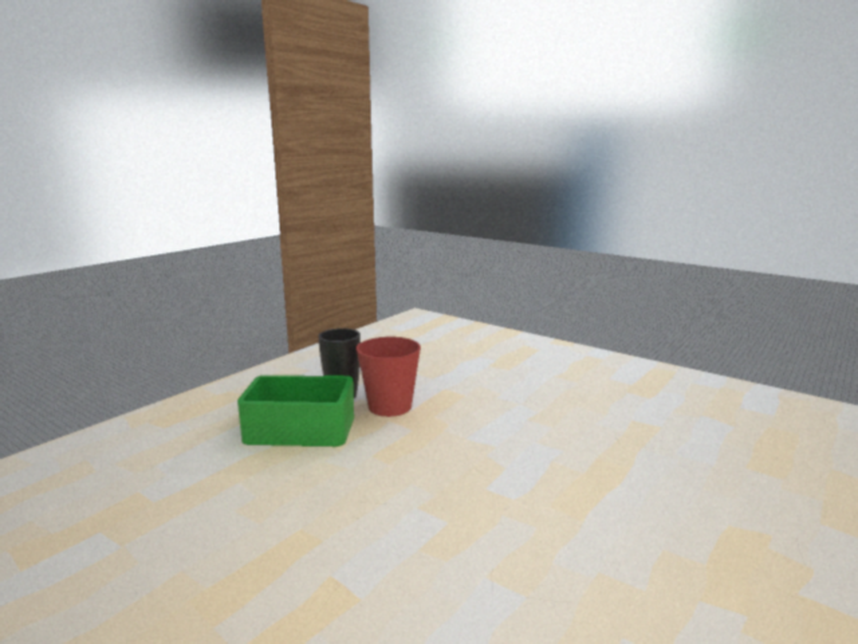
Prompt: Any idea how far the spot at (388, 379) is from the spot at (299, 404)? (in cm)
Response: About 12.4cm.

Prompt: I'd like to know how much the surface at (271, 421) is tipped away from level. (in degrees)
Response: About 90°.

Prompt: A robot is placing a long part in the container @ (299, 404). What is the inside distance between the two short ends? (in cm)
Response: About 11.8cm.

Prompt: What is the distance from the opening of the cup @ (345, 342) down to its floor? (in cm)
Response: About 9.1cm.

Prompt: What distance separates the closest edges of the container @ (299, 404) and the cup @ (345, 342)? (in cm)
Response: About 2.9cm.

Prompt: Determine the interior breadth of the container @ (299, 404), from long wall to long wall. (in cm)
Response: About 7.5cm.

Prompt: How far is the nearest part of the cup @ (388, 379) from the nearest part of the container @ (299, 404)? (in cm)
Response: About 1.7cm.

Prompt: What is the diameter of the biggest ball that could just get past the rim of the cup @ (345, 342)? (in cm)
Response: About 5.3cm.

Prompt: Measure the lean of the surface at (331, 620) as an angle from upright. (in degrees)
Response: About 90°.

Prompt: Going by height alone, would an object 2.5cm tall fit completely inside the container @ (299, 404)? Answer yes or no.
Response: Yes.

